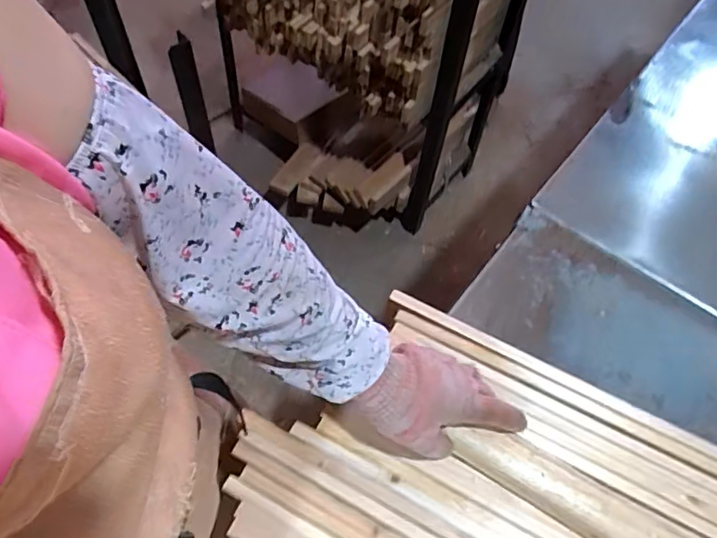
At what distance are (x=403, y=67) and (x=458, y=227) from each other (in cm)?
59.7

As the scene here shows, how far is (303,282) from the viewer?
1.359ft

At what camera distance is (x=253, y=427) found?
0.537m

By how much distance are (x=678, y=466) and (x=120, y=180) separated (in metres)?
0.558

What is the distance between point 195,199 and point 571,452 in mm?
440

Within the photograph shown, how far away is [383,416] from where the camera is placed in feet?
1.546

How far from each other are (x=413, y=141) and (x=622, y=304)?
83.4 cm

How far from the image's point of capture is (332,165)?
4.660 ft

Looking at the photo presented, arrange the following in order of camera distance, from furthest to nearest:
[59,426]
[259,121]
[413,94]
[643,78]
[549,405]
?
[259,121] → [413,94] → [643,78] → [549,405] → [59,426]

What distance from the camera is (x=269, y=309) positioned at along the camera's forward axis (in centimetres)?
40.5

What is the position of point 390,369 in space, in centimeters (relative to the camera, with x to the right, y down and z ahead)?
(2.8, 8.7, 47.6)

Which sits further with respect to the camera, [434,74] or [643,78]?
[434,74]

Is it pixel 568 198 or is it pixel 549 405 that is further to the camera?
pixel 568 198

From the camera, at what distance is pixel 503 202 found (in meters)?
1.584

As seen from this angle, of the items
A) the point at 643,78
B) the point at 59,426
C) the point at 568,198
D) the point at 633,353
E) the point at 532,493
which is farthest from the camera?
the point at 643,78

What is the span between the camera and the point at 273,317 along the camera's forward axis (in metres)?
0.407

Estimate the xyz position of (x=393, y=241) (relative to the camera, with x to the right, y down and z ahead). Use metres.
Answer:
(0.096, -0.076, 1.536)

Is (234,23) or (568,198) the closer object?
(568,198)

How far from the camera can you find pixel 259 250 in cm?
38.4

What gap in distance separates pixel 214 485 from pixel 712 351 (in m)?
0.567

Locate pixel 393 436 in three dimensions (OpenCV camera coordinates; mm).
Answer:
(30, 147, 481)

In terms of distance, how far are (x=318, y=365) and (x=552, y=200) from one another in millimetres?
448

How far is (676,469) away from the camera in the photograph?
1.758ft
